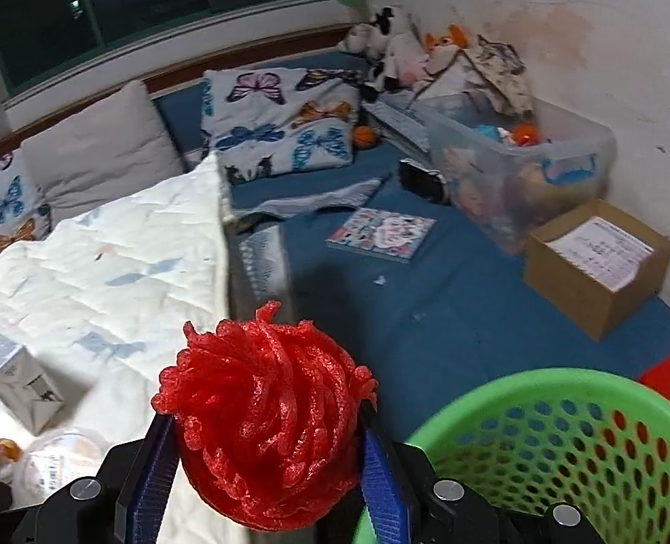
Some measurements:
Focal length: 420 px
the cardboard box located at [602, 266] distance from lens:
0.66m.
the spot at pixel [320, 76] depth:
1.46m.
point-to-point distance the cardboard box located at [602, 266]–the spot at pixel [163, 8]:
2.39m.
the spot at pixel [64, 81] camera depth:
1.82m.
